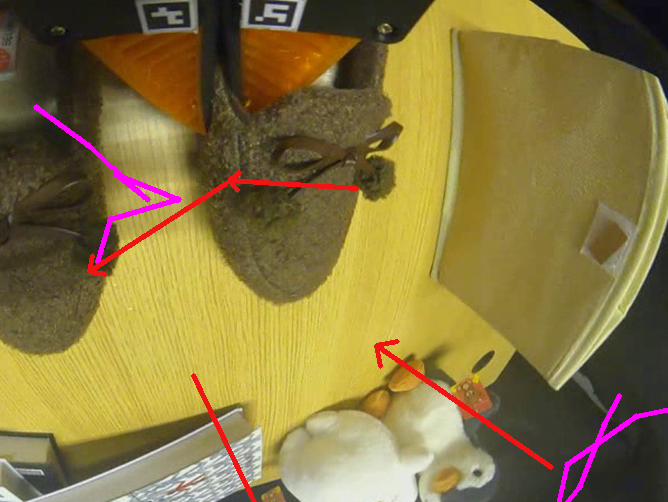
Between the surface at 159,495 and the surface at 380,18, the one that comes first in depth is the surface at 380,18.
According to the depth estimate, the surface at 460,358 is 21.3 in from the camera.
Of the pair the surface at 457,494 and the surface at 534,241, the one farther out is the surface at 457,494.
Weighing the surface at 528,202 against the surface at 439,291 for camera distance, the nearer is the surface at 528,202.
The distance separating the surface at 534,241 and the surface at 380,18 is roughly 8.4 in.
